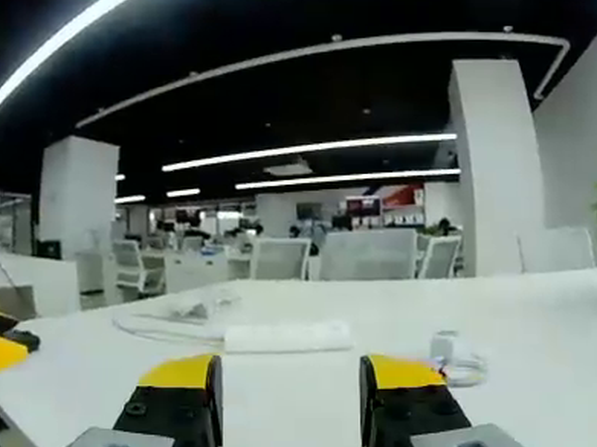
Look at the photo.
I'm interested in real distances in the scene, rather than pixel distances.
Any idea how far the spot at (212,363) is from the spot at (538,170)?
approximately 10.9 feet
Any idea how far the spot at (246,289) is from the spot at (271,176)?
approximately 13.0 feet
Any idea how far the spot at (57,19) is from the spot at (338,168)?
approximately 14.1 feet
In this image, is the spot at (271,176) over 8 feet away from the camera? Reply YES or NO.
YES
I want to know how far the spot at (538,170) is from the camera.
approximately 7.9 feet
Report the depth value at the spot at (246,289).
approximately 3.8 feet
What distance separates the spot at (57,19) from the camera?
approximately 5.8 feet
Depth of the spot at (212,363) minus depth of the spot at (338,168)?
approximately -16.1 feet
